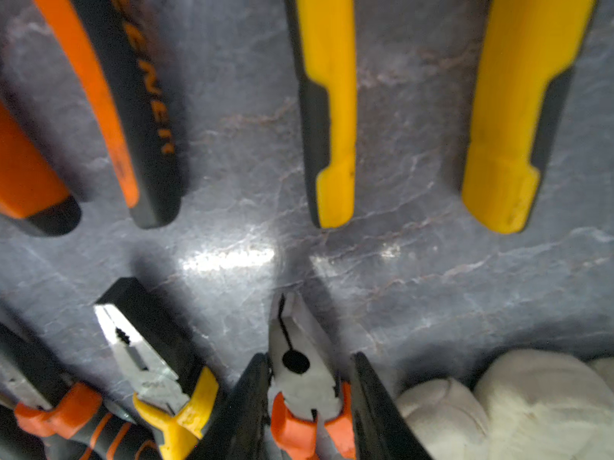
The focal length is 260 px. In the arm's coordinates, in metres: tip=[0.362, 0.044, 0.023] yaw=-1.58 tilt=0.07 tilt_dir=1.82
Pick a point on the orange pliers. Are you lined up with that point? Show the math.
Orange pliers: at (304, 382)
Spot straight below the gripper: (307, 370)
Offset right in the image ~ -0.001 m
Offset up in the image ~ -0.001 m
Image right, in the arm's axes = (cos(yaw), sin(yaw)) = (cos(-1.58), sin(-1.58)) = (-0.009, -1.000)
Image up, in the arm's axes = (-sin(yaw), cos(yaw)) = (1.000, -0.009)
Move = offset right * image right + offset up * image up = -0.001 * (-0.009, -1.000) + (-0.001) * (1.000, -0.009) = (-0.001, 0.001) m
Target = tip + move = (0.362, 0.044) + (-0.001, 0.001) = (0.361, 0.045) m
Length of the move = sqrt((-0.001)**2 + 0.001**2) = 0.001 m
Lined up (within 0.02 m)? 0.001 < 0.02, so yes
